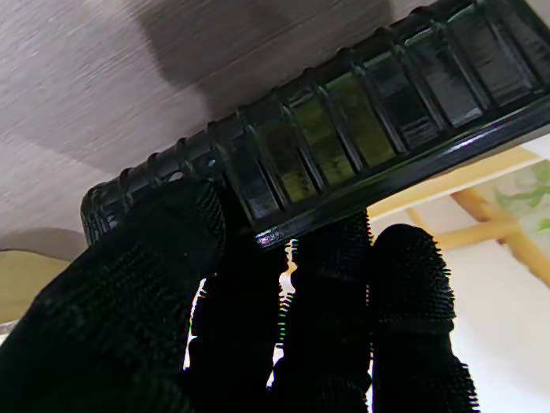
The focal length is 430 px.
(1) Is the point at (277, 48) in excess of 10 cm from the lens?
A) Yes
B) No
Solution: A) Yes
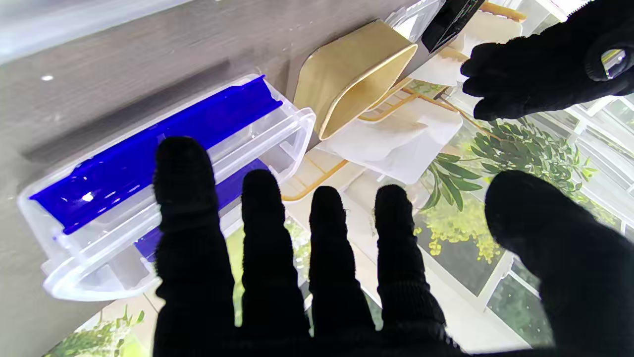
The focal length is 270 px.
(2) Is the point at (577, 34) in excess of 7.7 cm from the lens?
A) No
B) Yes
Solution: B) Yes
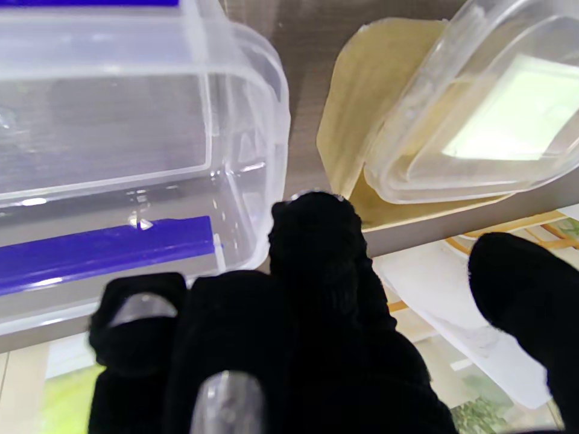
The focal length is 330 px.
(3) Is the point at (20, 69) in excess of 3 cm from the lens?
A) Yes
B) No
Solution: A) Yes
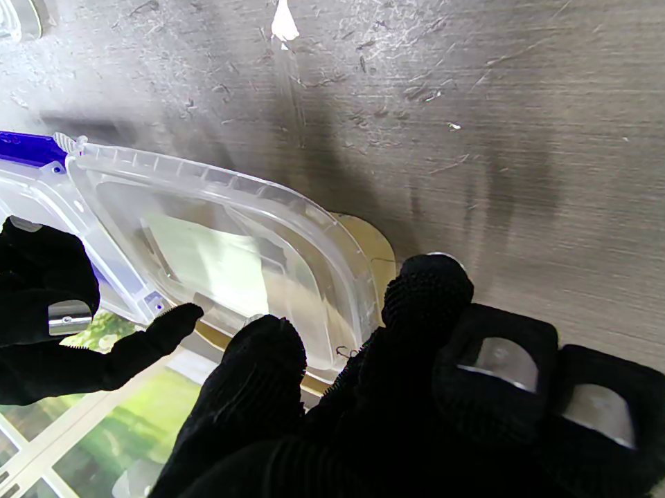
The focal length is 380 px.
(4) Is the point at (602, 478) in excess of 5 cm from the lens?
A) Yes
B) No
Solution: A) Yes
